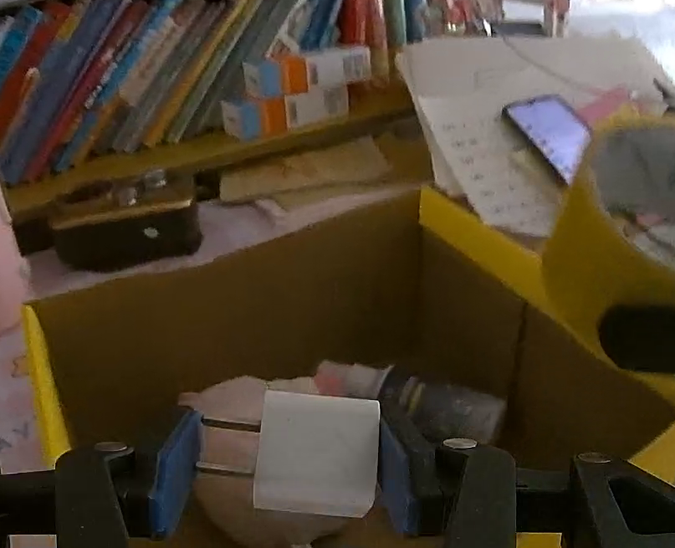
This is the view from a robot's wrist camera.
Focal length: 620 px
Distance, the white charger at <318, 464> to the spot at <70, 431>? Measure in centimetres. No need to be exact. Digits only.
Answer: 24
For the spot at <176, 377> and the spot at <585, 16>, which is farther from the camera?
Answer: spot at <585, 16>
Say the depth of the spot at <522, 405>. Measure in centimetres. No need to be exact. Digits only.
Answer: 33
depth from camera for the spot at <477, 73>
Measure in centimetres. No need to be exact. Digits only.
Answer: 64
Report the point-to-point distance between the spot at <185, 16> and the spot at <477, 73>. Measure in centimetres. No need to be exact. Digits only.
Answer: 33
